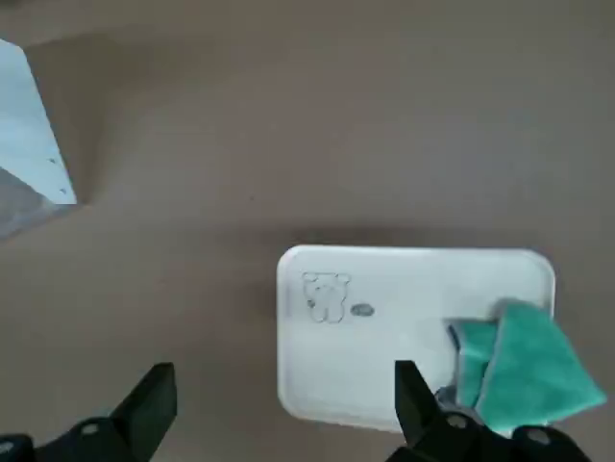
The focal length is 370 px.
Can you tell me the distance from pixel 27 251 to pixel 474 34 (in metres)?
0.670

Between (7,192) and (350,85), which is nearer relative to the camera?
(350,85)

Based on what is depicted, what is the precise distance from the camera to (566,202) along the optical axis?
0.391 meters

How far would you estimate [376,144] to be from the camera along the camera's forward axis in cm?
43.0

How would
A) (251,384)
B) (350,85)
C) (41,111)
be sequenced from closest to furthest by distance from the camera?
(350,85)
(251,384)
(41,111)

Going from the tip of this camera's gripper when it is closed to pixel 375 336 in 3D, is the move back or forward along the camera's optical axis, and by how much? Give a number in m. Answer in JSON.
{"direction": "forward", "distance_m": 0.293}

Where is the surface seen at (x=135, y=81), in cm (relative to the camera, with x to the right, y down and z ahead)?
(-23.2, -20.2, 49.3)

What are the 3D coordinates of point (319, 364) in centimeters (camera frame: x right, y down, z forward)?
(1.3, 16.5, 46.7)

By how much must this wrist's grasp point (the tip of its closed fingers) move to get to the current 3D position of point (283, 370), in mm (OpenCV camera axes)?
(-23, 119, 314)

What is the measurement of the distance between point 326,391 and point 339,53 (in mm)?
410

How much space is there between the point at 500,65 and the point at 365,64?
5.65 inches

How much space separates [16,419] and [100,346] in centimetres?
21.0

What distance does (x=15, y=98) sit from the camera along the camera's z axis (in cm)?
48.8

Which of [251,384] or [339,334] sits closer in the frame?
[339,334]

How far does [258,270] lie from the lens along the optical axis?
1.559 ft

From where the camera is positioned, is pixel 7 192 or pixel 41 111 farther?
pixel 7 192

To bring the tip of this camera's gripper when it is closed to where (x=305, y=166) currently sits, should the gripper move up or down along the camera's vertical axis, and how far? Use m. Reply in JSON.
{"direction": "up", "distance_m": 0.134}

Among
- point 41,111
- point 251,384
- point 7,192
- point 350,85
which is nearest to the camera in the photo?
point 350,85

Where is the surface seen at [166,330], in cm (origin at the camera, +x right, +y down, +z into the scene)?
(-19.7, 13.5, 51.3)

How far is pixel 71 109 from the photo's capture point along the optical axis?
0.518m

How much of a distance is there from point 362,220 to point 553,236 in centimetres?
20.5

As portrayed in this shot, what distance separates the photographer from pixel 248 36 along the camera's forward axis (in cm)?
45.3

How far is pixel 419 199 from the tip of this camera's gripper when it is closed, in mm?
315

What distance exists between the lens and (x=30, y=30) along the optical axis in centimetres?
52.2

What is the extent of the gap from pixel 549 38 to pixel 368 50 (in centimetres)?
18.6

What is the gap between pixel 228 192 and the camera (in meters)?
0.476

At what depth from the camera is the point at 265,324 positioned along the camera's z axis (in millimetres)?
478
